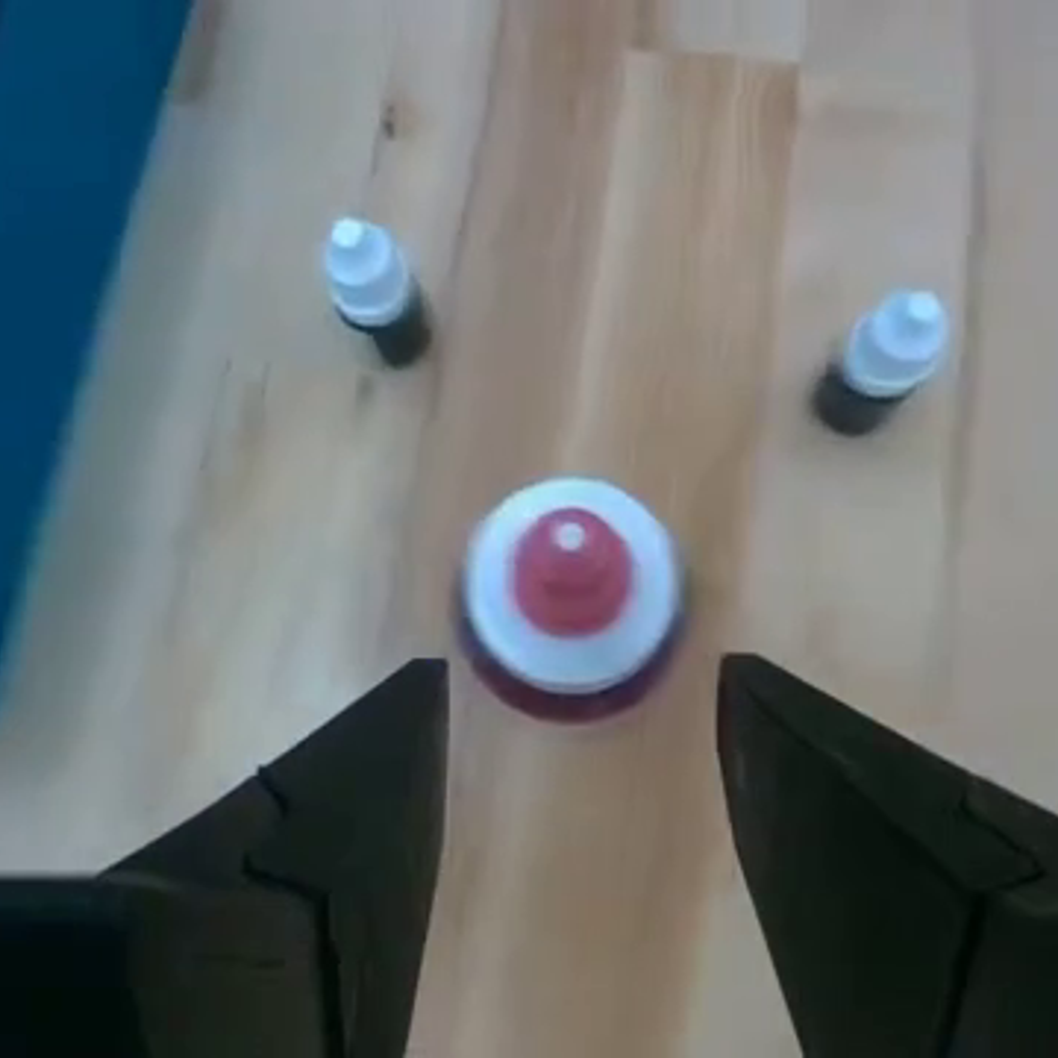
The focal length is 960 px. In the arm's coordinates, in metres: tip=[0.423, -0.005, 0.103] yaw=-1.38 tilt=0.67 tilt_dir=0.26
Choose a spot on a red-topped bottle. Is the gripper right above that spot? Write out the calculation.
Red-topped bottle: at (571, 586)
Going straight down, the gripper lands at: (578, 776)
Offset right in the image ~ -0.001 m
Offset up in the image ~ 0.015 m
Image right, in the arm's axes = (cos(yaw), sin(yaw)) = (cos(-1.38), sin(-1.38)) = (0.190, -0.982)
Image up, in the arm's axes = (-sin(yaw), cos(yaw)) = (0.982, 0.190)
Move = offset right * image right + offset up * image up = -0.001 * (0.190, -0.982) + 0.015 * (0.982, 0.190) = (0.015, 0.004) m
Target = tip + move = (0.423, -0.005) + (0.015, 0.004) = (0.438, -0.001) m
Length of the move = sqrt(0.015**2 + 0.004**2) = 0.016 m
Lined up (within 0.02 m)? 0.016 < 0.02, so yes
